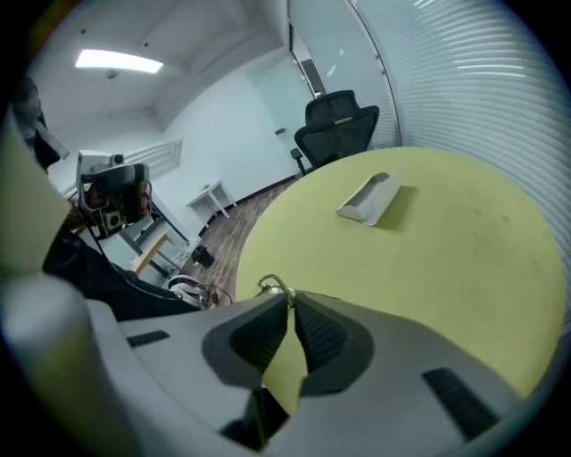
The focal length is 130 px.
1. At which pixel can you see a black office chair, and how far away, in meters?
(341, 123), 0.57 m
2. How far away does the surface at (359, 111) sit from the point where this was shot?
0.52 m
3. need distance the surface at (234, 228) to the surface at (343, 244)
2.33 m
